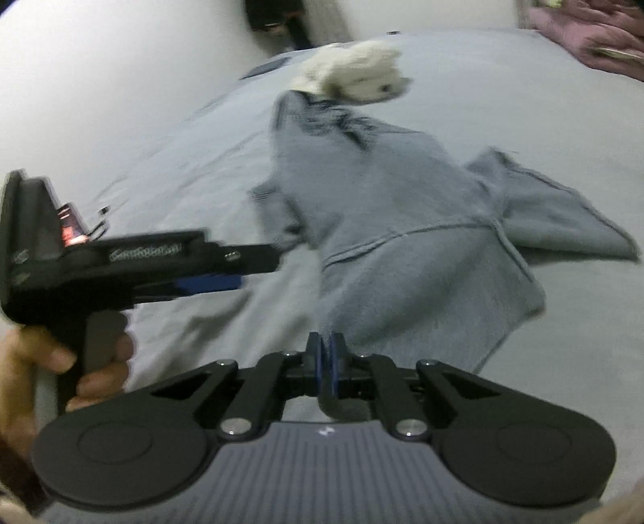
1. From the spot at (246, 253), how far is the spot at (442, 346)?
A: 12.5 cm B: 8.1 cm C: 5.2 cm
A
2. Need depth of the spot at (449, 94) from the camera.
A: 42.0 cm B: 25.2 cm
A
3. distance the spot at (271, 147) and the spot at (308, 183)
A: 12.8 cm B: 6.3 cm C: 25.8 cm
C
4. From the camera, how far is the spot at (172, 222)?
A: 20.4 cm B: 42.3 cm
B
